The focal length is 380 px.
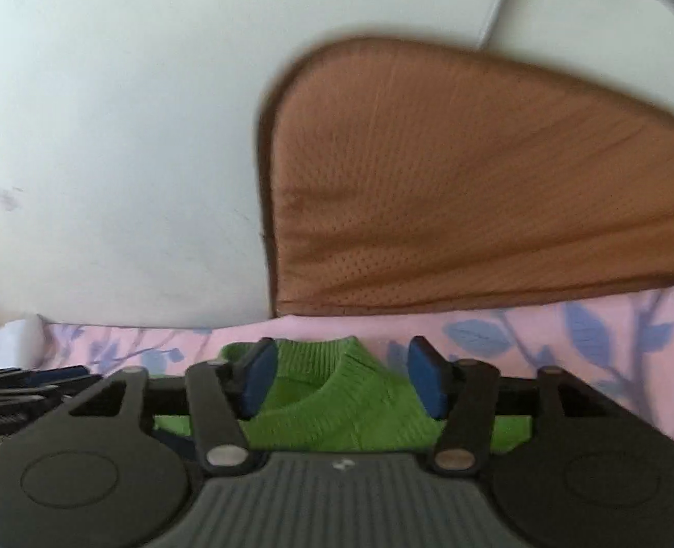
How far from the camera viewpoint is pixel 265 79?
20.8 cm

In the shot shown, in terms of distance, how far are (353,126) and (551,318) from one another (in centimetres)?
17.0

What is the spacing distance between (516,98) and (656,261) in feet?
0.482

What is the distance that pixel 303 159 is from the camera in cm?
23.4

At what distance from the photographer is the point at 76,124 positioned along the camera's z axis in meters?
0.246

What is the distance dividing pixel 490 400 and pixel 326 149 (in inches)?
7.26

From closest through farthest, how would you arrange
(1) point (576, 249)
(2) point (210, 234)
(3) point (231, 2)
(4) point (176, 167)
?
(3) point (231, 2) < (1) point (576, 249) < (4) point (176, 167) < (2) point (210, 234)

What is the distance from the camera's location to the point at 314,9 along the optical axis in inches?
6.82

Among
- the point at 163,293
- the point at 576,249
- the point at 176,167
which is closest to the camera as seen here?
the point at 576,249

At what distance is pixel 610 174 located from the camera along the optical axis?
0.189 meters

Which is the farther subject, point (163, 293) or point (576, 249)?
point (163, 293)

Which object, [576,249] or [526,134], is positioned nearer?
[526,134]

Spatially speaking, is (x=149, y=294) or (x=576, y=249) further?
(x=149, y=294)

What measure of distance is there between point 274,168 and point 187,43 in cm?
10.2

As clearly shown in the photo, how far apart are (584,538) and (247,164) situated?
26.7 cm

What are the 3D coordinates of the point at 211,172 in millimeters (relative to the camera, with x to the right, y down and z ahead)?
(-93, -74, 266)

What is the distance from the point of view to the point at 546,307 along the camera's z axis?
8.76 inches

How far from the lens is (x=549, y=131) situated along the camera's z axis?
0.605 feet

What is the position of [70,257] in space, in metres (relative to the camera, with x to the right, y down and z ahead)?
(-0.319, -0.016, 0.382)

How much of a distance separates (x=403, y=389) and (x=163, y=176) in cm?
23.4

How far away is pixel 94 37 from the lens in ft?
0.627

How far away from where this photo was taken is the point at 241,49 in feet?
0.641

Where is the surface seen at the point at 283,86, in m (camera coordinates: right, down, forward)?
(-0.032, -0.109, 0.204)
